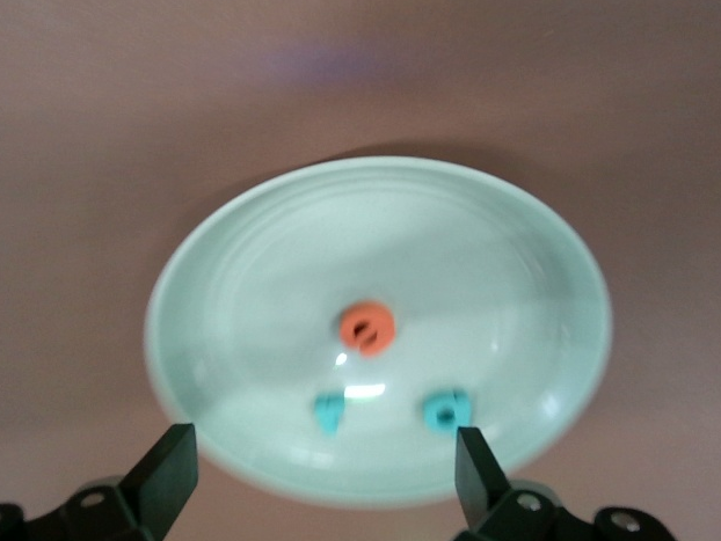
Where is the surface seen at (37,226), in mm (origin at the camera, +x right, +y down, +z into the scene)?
(-137, -19, 189)

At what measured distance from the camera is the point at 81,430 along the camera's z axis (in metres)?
0.26

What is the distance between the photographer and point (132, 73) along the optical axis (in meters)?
0.16

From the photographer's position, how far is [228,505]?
0.989 feet

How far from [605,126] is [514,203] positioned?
47mm

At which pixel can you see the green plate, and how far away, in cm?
(218, 284), 19.5 cm

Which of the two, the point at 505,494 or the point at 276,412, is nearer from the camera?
the point at 505,494

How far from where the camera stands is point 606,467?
0.926 feet

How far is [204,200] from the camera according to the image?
18.3 cm

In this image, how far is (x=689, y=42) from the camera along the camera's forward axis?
0.15 metres

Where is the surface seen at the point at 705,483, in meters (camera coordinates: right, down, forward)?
(0.227, 0.140, 0.292)

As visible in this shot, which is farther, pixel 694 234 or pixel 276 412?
pixel 276 412

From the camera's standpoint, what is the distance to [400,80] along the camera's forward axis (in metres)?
0.16

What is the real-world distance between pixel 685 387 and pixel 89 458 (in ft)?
1.15

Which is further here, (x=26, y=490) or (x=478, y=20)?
(x=26, y=490)

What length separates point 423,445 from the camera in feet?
0.82

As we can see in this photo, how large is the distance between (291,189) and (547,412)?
0.17 meters

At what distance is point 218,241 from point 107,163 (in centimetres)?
5.3
